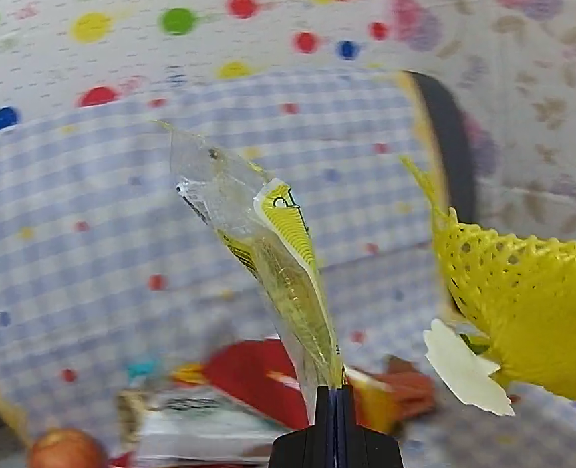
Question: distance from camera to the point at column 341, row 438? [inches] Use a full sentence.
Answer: The camera sees the point at column 341, row 438 at a depth of 3.5 inches.

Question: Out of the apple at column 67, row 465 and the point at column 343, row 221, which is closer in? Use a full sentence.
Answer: In the depth comparison of the apple at column 67, row 465 and the point at column 343, row 221, the closer one is the apple at column 67, row 465.

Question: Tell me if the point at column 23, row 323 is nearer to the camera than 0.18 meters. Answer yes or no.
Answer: no

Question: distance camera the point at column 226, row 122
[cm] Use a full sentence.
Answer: The camera sees the point at column 226, row 122 at a depth of 41.7 centimeters.

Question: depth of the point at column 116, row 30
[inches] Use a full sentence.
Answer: Seen from the camera, the point at column 116, row 30 lies at a depth of 17.7 inches.

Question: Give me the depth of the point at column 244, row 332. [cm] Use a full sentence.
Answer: From where the picture was taken, the point at column 244, row 332 is about 42.4 centimeters away.

